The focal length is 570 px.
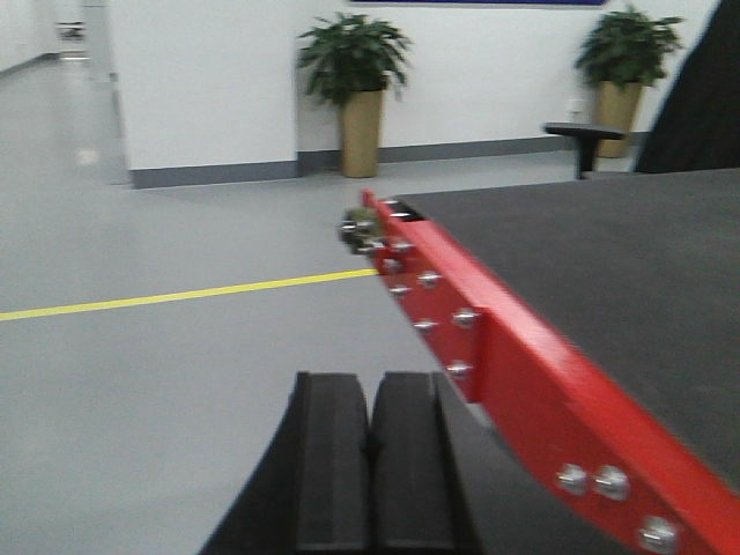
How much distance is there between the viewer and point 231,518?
0.265ft

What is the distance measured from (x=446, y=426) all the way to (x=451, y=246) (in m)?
0.525

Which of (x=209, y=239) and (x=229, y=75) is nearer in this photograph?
(x=209, y=239)

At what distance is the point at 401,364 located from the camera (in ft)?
5.654

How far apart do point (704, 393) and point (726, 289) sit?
0.202 meters

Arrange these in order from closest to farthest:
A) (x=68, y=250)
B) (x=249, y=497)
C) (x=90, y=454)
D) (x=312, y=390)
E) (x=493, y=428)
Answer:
(x=249, y=497) → (x=312, y=390) → (x=493, y=428) → (x=90, y=454) → (x=68, y=250)

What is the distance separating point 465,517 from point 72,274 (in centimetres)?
243.8

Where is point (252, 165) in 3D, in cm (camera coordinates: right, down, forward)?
(-66.3, -55.2, 341.1)

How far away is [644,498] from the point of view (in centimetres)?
30.6

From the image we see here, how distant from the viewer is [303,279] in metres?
2.228

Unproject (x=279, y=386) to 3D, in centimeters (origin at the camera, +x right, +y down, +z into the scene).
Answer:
(-23.9, 35.5, 160.9)

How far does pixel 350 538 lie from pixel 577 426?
324 mm

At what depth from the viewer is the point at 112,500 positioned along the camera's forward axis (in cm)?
124.5

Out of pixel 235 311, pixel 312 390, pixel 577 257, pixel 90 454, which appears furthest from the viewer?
pixel 235 311

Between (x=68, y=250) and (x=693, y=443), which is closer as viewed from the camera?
(x=693, y=443)

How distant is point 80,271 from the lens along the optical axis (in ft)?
7.450

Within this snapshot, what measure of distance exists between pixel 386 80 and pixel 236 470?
2581 mm

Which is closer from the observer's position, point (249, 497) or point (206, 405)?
point (249, 497)

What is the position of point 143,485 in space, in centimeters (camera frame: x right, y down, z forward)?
(-48.5, 49.7, 128.3)

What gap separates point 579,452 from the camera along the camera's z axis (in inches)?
14.32

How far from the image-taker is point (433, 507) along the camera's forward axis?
88 millimetres

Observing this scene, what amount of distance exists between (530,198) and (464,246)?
21.9 cm

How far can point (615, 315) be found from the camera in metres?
0.486
